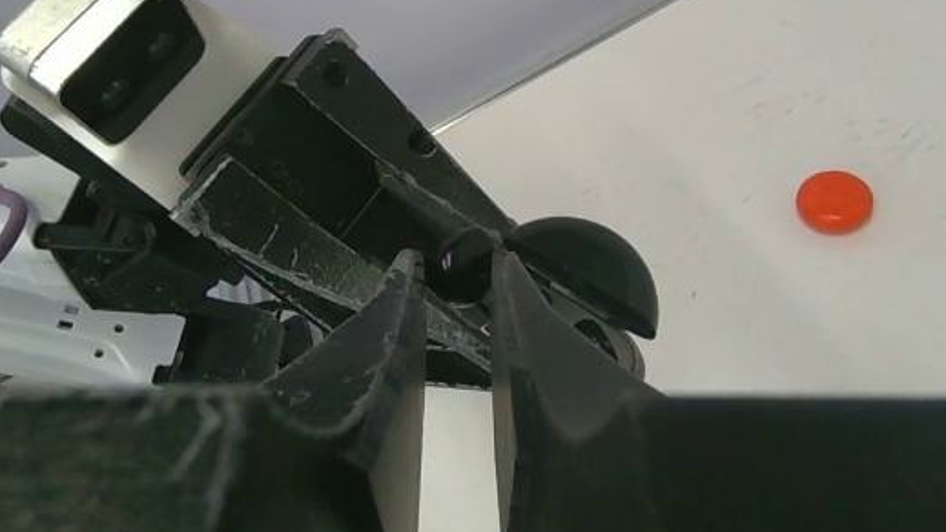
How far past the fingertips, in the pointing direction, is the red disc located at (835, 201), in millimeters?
about 223 millimeters
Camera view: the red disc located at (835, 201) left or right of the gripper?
right
